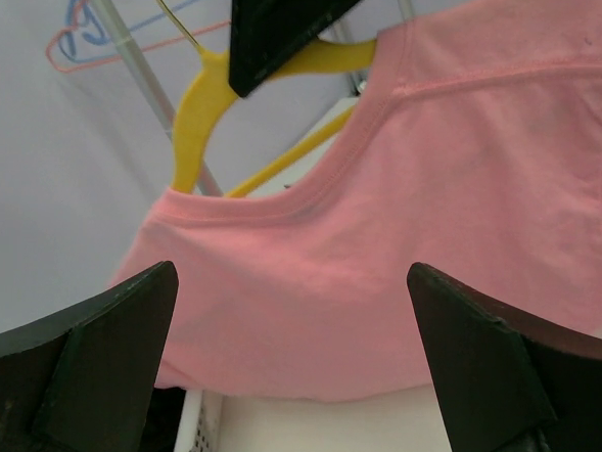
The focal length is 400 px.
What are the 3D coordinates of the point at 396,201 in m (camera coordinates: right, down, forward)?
(0.059, -0.015, 0.247)

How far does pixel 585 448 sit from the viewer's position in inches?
2.55

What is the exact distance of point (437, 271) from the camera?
0.133 metres

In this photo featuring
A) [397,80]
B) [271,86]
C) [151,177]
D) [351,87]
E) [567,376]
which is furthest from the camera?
[351,87]

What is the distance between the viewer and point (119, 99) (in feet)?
2.027

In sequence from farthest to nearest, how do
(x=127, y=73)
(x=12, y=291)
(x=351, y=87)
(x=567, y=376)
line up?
(x=351, y=87) > (x=127, y=73) > (x=12, y=291) > (x=567, y=376)

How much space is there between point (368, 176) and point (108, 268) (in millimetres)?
551

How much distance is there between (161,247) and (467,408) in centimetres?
21.2

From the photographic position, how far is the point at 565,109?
0.217 metres

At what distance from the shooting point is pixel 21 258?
1.828ft

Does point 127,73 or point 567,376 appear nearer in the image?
point 567,376

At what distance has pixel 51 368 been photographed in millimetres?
74

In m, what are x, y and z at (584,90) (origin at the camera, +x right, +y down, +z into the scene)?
(0.151, -0.072, 0.209)

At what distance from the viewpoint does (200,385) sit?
1.172 ft

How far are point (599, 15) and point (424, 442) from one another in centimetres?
33.1

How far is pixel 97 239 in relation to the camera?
62.9 cm

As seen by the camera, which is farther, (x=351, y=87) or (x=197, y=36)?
(x=351, y=87)

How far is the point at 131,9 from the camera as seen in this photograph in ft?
2.000

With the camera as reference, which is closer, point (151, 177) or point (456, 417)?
point (456, 417)

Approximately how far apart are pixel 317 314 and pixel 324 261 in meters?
0.046

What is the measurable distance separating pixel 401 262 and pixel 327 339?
0.087 meters

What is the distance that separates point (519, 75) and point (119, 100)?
1.919ft

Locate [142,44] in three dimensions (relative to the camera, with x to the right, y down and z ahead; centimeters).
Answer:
(-25.4, -29.0, 63.1)
